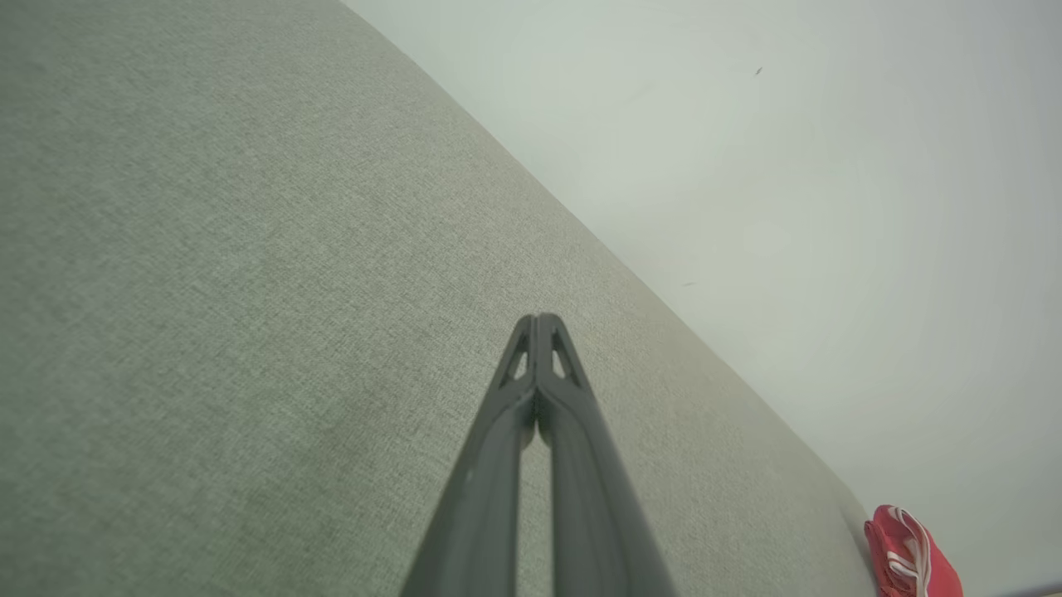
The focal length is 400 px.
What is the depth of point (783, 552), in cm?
30.3
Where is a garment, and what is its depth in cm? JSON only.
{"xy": [912, 556], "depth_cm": 40.7}
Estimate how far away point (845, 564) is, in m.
0.386
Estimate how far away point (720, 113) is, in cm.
49.9
